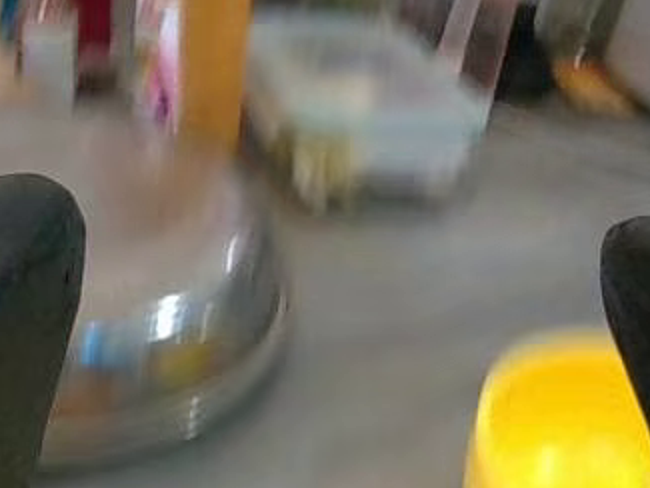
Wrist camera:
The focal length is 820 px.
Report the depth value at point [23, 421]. 8.1cm
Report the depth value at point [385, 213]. 43.8cm
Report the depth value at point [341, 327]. 36.3cm
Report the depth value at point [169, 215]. 30.0cm
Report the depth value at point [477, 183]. 48.6cm
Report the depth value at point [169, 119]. 37.1cm
